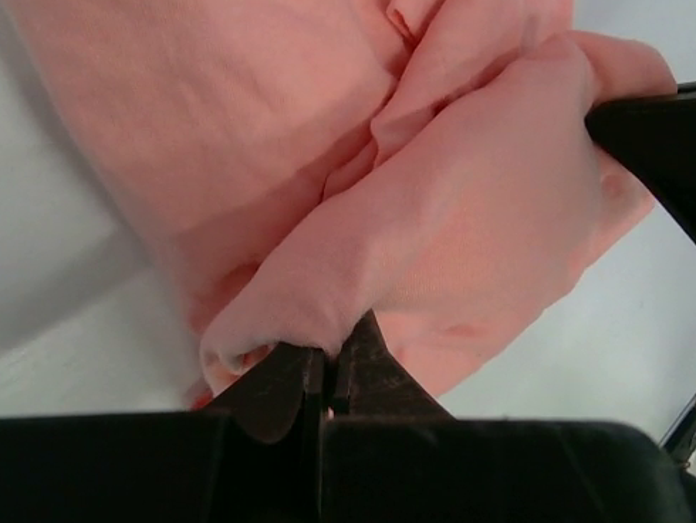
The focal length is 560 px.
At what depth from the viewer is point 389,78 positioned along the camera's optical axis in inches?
6.49

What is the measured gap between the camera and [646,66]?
184 mm

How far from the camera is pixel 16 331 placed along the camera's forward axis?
144mm

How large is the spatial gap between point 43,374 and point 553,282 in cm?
15.5

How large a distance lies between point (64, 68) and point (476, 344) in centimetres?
13.3

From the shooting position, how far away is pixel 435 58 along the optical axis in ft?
0.544

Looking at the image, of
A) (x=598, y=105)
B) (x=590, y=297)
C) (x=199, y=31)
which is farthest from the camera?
(x=590, y=297)

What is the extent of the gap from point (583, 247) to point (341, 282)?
11.5 centimetres

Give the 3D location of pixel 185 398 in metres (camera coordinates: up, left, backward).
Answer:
(-0.044, 0.052, -0.181)

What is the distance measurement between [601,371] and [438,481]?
1.378ft

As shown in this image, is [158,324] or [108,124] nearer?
[108,124]

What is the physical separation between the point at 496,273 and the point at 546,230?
2.7 centimetres

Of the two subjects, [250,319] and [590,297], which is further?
[590,297]

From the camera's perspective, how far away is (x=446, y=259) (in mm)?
147

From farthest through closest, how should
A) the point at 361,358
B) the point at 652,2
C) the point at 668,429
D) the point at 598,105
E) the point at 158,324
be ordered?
the point at 668,429 > the point at 652,2 > the point at 598,105 > the point at 158,324 > the point at 361,358

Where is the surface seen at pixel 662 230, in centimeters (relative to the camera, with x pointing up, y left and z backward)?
(2.2, -22.8, -39.4)

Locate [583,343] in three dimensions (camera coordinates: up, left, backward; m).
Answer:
(-0.054, -0.157, -0.367)

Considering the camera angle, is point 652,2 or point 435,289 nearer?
point 435,289

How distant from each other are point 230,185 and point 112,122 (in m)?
0.031

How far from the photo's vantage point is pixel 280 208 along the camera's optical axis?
5.94 inches

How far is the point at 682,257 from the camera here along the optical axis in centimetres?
44.0

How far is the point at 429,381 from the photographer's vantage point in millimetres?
173

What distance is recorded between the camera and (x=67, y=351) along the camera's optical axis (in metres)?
0.154
